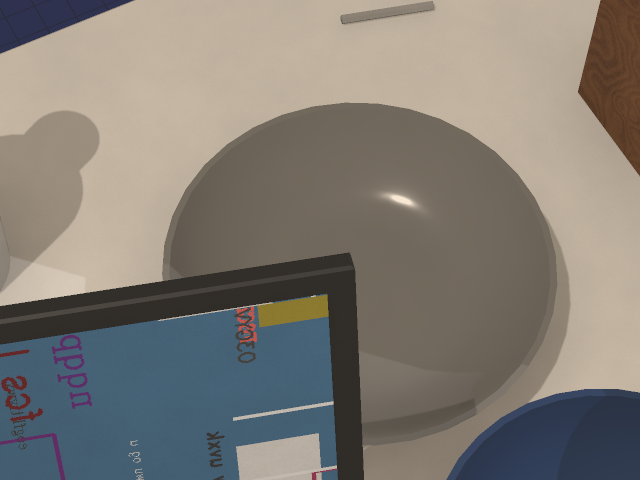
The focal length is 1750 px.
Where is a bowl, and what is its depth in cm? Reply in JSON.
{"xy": [408, 244], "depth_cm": 77.8}
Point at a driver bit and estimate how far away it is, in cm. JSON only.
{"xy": [387, 12], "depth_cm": 84.5}
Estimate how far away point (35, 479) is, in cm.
55.8
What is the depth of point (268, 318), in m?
0.533
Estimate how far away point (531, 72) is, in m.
0.833
